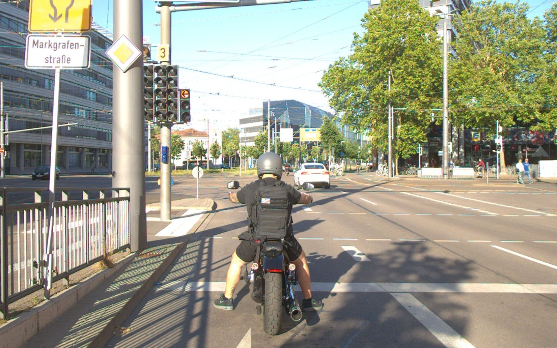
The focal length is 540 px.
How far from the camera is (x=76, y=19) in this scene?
17.1ft

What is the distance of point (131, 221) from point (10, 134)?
73.1 meters

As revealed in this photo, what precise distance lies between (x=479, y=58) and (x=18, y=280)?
226 ft

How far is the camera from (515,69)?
60787 mm

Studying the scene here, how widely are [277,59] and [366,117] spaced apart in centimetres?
4041

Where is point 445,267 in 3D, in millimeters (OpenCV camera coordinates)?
(2478, 1324, 8201)

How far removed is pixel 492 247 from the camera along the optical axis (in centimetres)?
1030

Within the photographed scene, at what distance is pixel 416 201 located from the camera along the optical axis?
72.0 ft

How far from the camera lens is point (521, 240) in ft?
37.0

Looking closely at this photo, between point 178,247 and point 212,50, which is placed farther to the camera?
point 212,50

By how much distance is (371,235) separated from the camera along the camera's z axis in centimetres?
1174

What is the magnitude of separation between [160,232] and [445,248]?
18.7 feet

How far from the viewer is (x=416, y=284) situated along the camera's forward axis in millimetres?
7044

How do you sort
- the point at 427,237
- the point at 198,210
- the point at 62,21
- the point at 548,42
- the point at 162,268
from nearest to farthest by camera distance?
the point at 62,21 < the point at 162,268 < the point at 427,237 < the point at 198,210 < the point at 548,42

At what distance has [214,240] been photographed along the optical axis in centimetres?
1057

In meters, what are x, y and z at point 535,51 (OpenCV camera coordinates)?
(31.26, -14.20, 66.61)

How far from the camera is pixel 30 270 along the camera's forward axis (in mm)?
4634

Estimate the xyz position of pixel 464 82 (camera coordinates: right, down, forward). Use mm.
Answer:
(21538, -10166, 63498)

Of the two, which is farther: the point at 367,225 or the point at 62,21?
the point at 367,225

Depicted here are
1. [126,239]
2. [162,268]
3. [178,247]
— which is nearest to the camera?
[162,268]

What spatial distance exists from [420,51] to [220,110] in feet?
85.4

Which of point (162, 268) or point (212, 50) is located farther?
point (212, 50)

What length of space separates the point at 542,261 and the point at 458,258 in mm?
1314
